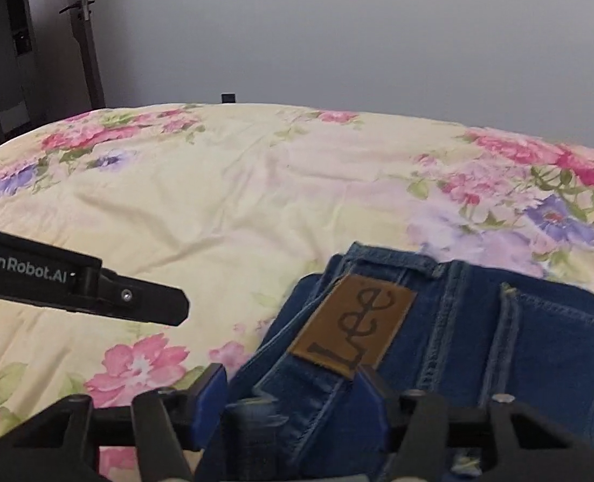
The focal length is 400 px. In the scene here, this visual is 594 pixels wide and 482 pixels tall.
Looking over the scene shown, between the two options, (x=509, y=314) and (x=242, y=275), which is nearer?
(x=509, y=314)

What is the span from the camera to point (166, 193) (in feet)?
1.66

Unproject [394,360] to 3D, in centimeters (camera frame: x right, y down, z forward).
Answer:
(5.7, 6.9, 22.3)

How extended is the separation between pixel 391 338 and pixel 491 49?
5.499 feet

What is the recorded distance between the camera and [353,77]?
1.78 m

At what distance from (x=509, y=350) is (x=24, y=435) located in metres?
0.24

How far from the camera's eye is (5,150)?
748mm

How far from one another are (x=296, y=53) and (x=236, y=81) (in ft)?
1.29

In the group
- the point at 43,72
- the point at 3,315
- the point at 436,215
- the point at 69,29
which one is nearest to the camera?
the point at 3,315

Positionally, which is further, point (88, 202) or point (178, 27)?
point (178, 27)

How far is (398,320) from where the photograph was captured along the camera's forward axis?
0.24 meters

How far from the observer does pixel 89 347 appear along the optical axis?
0.30 metres

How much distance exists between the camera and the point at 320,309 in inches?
10.27

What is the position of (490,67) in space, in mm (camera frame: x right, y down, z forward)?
(825, -763, 1476)

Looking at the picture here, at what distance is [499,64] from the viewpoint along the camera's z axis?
1452 mm

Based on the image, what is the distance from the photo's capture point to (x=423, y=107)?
1709mm

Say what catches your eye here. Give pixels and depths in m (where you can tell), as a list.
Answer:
- dark door (23, 34)
- flowered yellow bedspread (217, 201): 0.477 m
- blue jeans (503, 346): 0.220 m

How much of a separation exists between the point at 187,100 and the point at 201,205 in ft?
6.66
